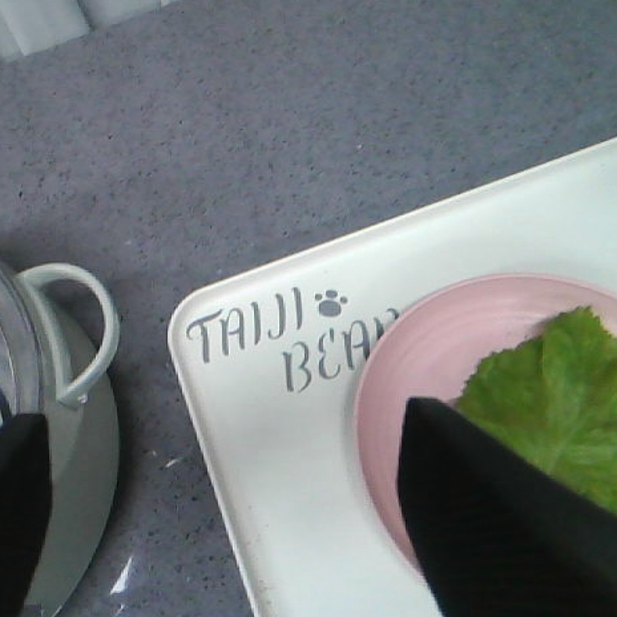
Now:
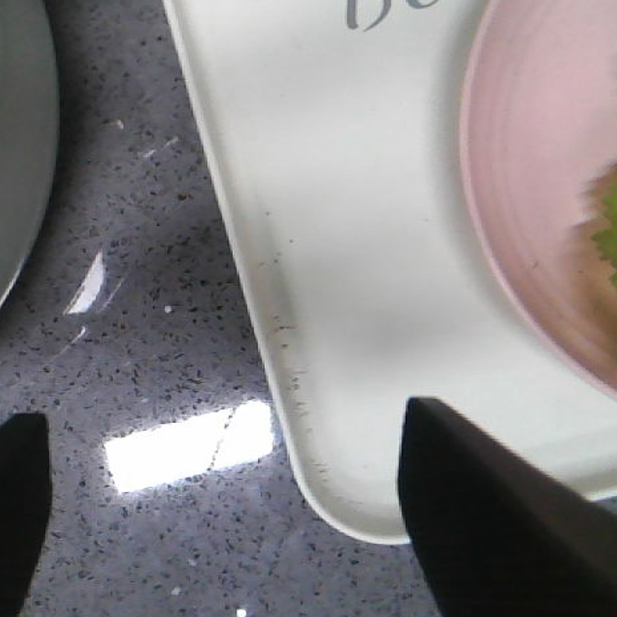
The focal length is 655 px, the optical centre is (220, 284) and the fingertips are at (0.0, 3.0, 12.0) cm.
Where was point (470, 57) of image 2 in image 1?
[355, 397]
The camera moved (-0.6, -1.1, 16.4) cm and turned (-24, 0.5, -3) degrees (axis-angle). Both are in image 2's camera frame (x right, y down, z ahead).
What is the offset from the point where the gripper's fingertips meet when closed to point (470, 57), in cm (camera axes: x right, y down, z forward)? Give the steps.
Match in image 1: (355, 397)
Lens distortion: small
With the camera's turn undone = (355, 397) rotated by (24, -0.5, 3) degrees = (352, 125)
Parallax in x = 352 - 470 = -118 px
Pixels from centre = 352 - 220 = 132 px
Depth = (focal length × move right - pixels from centre × move ahead) / parallax = (655 × (-0.6) - 132 × 16.4) / (-118) = (-393 - 2164.8) / (-118) = -2557.8 / (-118) = 21.7 cm
Right of the camera ≈ 8.1 cm
Down from the camera ≈ -7.4 cm
From the fingertips = (right, down, depth) - fingertips = (8.1, -7.4, 21.7) - (0.0, 3.0, 12.0) = (8.1, -10.4, 9.7) cm
Between the fingers? no
